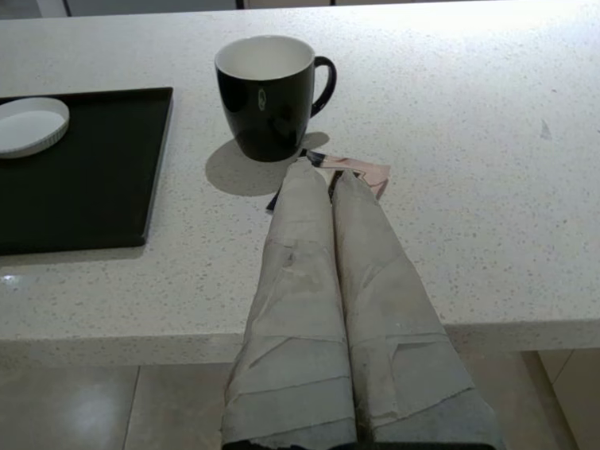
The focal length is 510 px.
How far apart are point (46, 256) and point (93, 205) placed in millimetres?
60

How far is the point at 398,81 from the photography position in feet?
1.903

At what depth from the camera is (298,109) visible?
1.479ft

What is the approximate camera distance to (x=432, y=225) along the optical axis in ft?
1.387

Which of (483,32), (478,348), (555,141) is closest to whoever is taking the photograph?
(478,348)

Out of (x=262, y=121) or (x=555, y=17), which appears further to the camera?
(x=555, y=17)

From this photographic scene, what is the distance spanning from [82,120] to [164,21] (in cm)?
24.2

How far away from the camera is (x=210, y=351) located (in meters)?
0.358

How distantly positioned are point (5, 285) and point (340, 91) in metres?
0.378

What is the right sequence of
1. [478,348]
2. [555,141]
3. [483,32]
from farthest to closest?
[483,32]
[555,141]
[478,348]

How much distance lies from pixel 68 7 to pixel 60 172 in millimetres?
1747

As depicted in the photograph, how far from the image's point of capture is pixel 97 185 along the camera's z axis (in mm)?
448

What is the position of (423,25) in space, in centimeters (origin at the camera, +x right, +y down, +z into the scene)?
(16.2, -26.3, 67.9)

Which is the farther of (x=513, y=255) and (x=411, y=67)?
(x=411, y=67)

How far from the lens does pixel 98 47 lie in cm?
63.1

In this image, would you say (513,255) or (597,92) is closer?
(513,255)

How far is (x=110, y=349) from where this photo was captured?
349mm

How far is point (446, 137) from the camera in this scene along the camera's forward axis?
50.9 cm

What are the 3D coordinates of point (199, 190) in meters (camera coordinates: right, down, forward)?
(-0.088, -0.030, 0.445)

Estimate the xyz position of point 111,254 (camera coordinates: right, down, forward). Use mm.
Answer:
(-146, 23, 393)

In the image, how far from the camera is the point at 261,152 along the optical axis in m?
0.471

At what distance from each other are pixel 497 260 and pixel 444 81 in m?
0.262

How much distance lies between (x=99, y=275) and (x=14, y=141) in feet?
0.659
